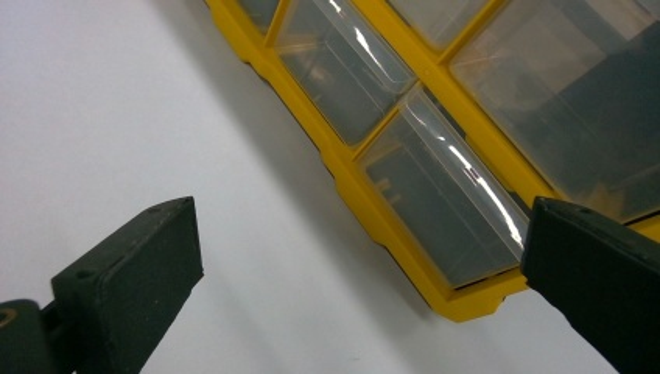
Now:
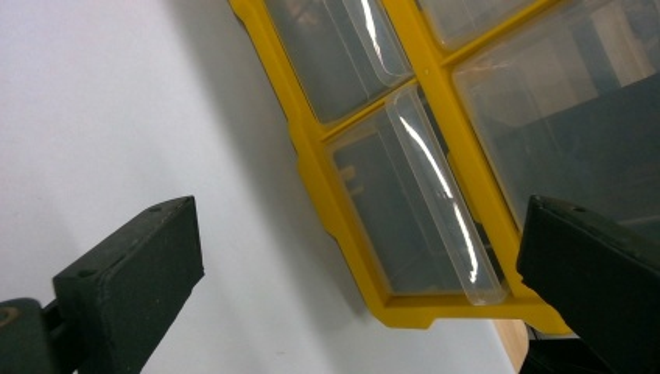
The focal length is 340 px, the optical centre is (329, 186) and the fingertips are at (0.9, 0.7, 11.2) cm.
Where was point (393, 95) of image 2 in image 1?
[403, 100]
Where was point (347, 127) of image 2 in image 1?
[372, 140]
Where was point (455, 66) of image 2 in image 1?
[450, 60]
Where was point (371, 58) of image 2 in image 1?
[379, 76]
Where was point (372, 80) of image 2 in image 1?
[384, 95]
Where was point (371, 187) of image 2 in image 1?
[407, 194]
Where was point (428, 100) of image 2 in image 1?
[435, 95]
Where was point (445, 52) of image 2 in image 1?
[438, 52]
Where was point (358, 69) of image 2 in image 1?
[370, 93]
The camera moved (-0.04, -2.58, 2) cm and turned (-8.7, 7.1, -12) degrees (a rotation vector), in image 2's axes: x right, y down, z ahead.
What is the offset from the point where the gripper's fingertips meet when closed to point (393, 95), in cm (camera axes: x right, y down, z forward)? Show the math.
Same point in image 1: (403, 100)
Lens distortion: small
With the camera's turn undone = (403, 100) rotated by (8.7, -7.1, 12) degrees = (385, 59)
Parallax in y = 59 − 95 = -36 px
Pixels from centre = 59 − 186 = -127 px
Depth = (focal length × move down − pixels from centre × move ahead) / parallax = (340 × (-2.58) − (-127) × 2) / (-36) = (-877.2 − (-254)) / (-36) = -623.2 / (-36) = 17.3 cm
Right of the camera = (x − centre x) × depth / focal length = (393 − 329) × 17.3 / 340 = 3.3 cm
Down from the camera = (y − centre y) × depth / focal length = (95 − 186) × 17.3 / 340 = -4.6 cm
Offset = (right, down, depth) − fingertips = (3.3, -4.6, 17.3) − (0.9, 0.7, 11.2) = (2.4, -5.3, 6.1) cm
Between the fingers? no
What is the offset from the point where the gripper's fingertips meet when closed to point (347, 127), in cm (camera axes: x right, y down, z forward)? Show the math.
Same point in image 1: (372, 140)
Lens distortion: small
With the camera's turn undone = (372, 140) rotated by (8.7, -7.1, 12) degrees = (345, 93)
Parallax in y = 93 − 127 = -34 px
Pixels from centre = 93 − 186 = -93 px
Depth = (focal length × move down − pixels from centre × move ahead) / parallax = (340 × (-2.58) − (-93) × 2) / (-34) = (-877.2 − (-186)) / (-34) = -691.2 / (-34) = 20.3 cm
Right of the camera = (x − centre x) × depth / focal length = (347 − 329) × 20.3 / 340 = 1.1 cm
Down from the camera = (y − centre y) × depth / focal length = (127 − 186) × 20.3 / 340 = -3.5 cm
Offset = (right, down, depth) − fingertips = (1.1, -3.5, 20.3) − (0.9, 0.7, 11.2) = (0.2, -4.2, 9.1) cm
Between the fingers? no
